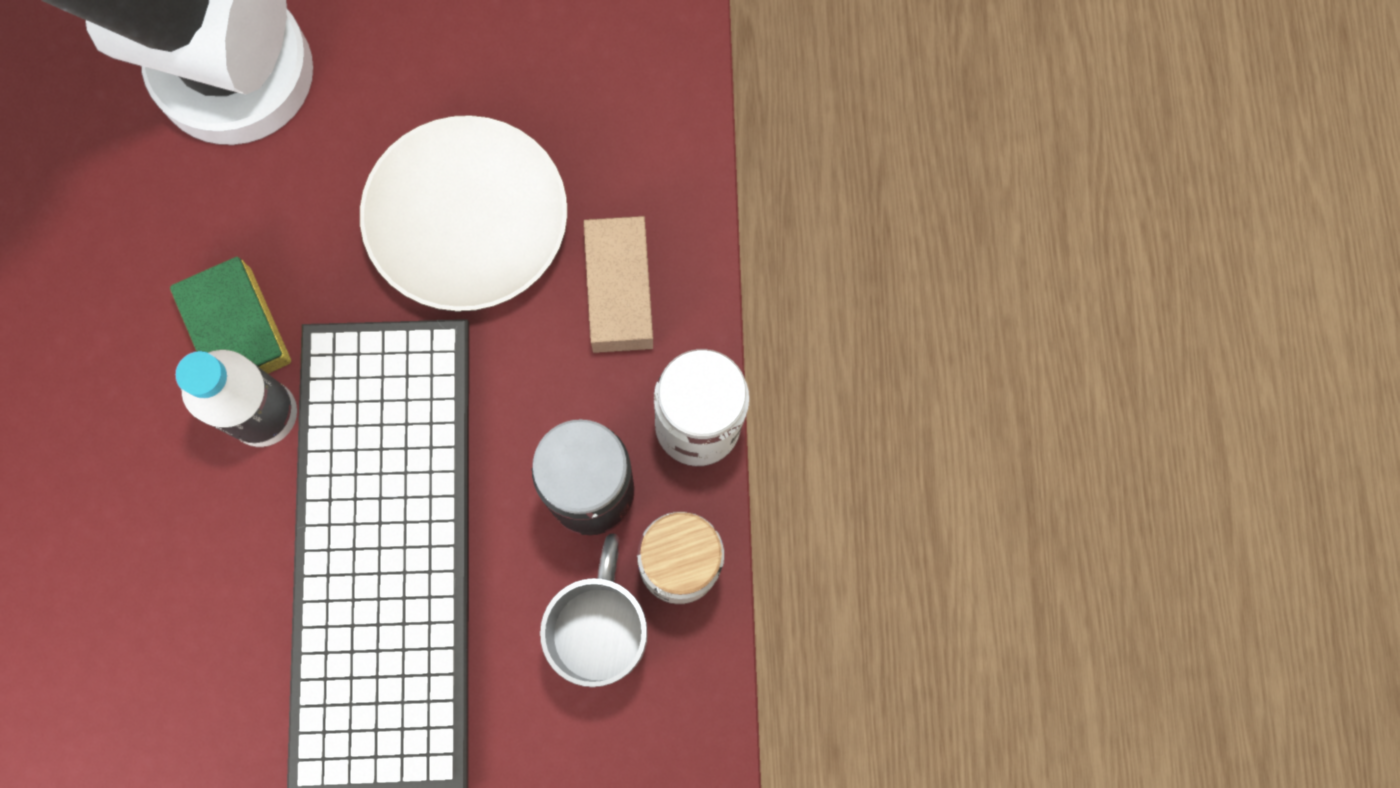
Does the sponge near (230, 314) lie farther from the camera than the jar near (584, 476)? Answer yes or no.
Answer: yes
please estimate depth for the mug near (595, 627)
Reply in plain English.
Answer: Along the camera's viewing axis, the mug near (595, 627) is 0.934 meters out.
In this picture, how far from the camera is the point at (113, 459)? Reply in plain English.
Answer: The distance between the lens and the point at (113, 459) is 0.954 meters.
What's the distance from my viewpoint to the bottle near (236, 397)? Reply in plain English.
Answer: The bottle near (236, 397) is at a depth of 0.857 meters.
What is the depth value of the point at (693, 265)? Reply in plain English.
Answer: Seen from the camera, the point at (693, 265) lies at a depth of 1.001 meters.
